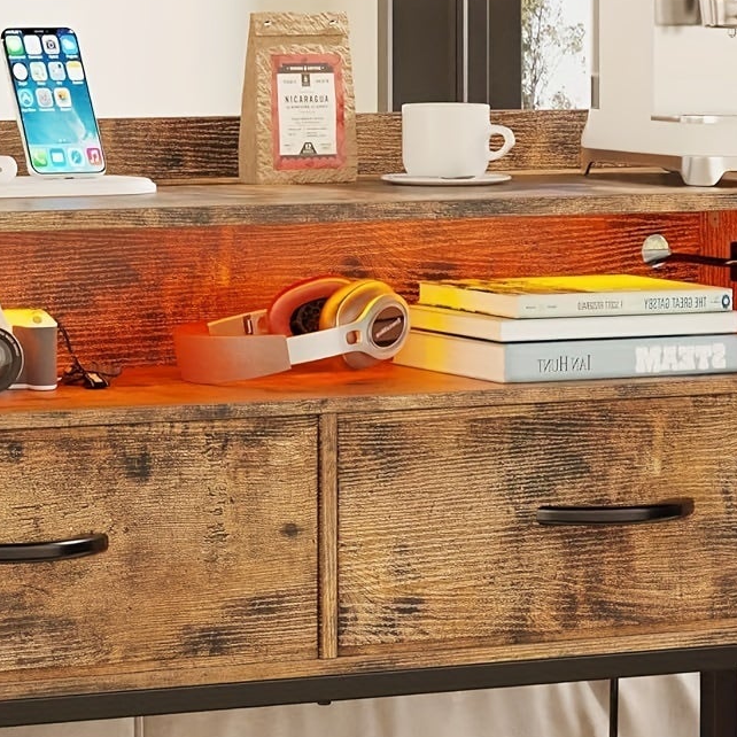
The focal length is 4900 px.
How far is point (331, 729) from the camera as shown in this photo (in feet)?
16.5

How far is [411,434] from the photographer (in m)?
4.44

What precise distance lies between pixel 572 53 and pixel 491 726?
233 inches

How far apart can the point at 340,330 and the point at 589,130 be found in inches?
24.6

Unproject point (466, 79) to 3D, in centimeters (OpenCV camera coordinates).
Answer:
(23, -68, 1154)

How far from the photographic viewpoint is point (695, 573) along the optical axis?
4.67 meters

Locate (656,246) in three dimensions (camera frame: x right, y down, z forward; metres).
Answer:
(0.30, -0.13, 5.16)

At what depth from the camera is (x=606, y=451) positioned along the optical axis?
15.1 ft

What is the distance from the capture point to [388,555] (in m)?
4.44

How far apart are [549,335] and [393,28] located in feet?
23.2

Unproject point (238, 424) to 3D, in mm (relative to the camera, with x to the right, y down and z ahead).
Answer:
(-115, 49, 4321)

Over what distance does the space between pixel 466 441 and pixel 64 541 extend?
44 centimetres

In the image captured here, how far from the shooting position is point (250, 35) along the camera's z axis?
4.84 metres

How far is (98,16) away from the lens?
1183cm

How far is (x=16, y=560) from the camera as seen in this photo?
4.19m

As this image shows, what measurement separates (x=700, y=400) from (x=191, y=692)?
2.08 feet

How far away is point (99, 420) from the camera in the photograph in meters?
4.23

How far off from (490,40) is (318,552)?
23.3 ft
